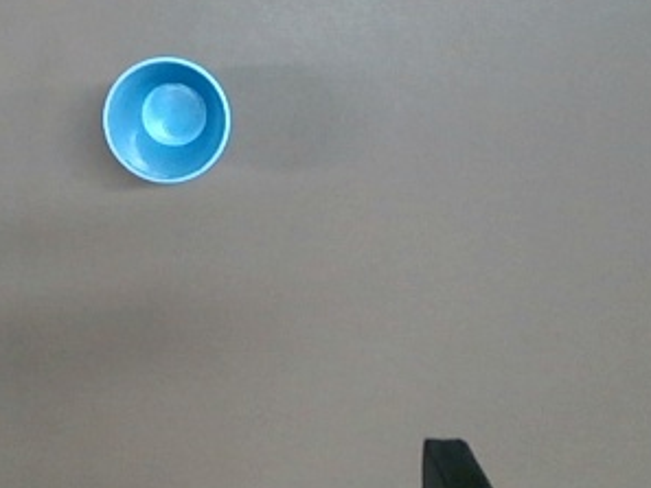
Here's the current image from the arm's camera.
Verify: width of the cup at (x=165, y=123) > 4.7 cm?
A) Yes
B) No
A

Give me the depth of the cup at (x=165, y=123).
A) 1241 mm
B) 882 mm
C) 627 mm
C

